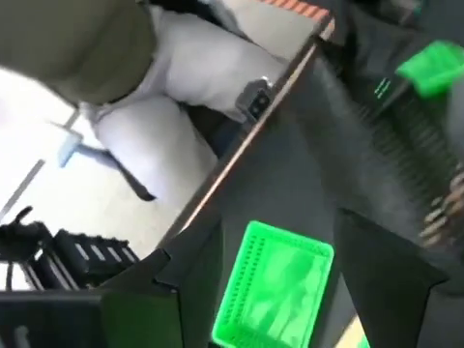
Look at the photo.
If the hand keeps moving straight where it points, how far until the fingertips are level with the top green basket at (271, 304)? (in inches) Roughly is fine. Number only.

10

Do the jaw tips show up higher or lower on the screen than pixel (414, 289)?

higher

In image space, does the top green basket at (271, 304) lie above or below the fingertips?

below

